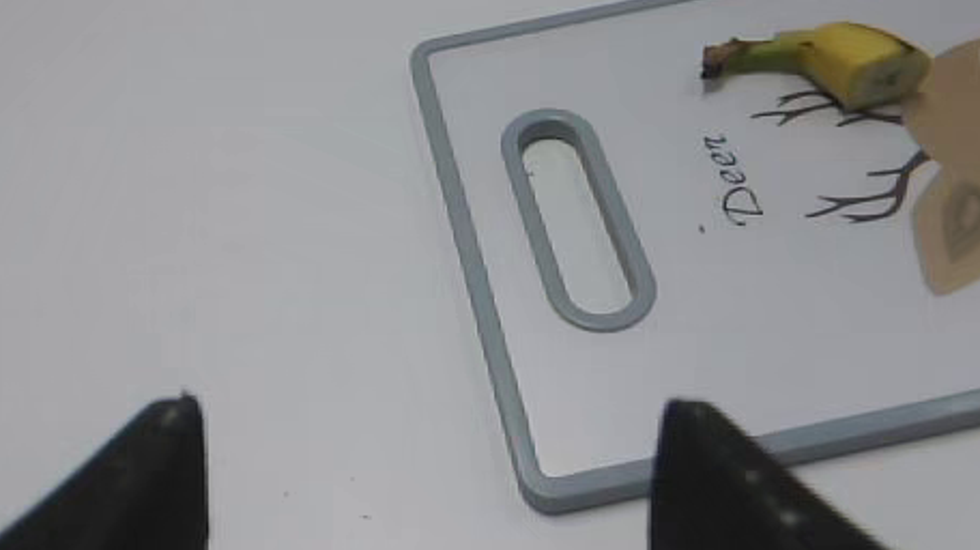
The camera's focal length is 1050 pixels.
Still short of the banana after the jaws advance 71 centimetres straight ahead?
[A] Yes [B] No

[B]

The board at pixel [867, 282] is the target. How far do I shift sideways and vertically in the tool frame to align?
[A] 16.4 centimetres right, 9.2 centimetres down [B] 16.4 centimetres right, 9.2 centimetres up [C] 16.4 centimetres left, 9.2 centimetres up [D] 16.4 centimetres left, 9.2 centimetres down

[A]

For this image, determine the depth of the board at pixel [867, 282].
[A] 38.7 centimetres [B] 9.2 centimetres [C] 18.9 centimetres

[A]

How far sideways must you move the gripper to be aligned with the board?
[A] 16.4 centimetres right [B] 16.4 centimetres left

[A]

